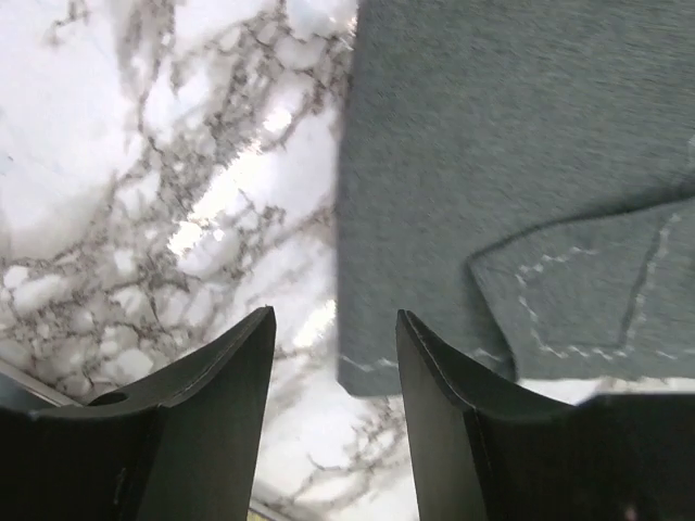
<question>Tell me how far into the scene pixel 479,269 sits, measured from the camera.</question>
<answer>Depth: 25.2 centimeters.</answer>
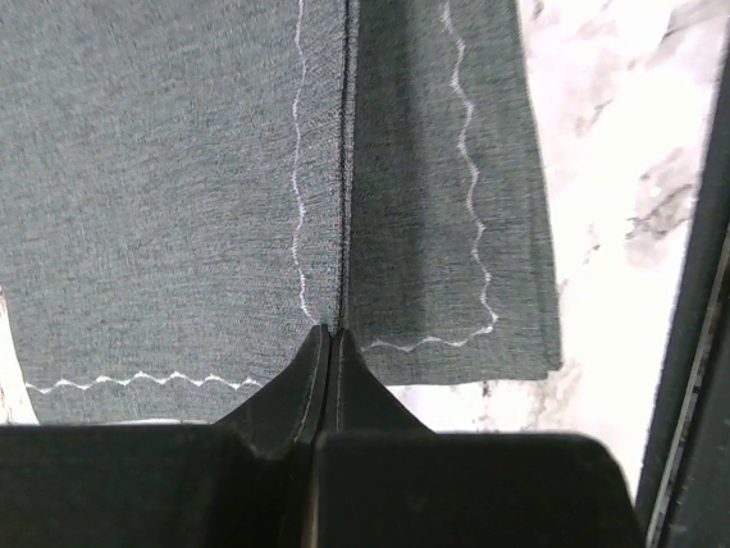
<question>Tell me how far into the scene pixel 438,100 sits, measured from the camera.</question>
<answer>Depth: 18.8 centimeters.</answer>
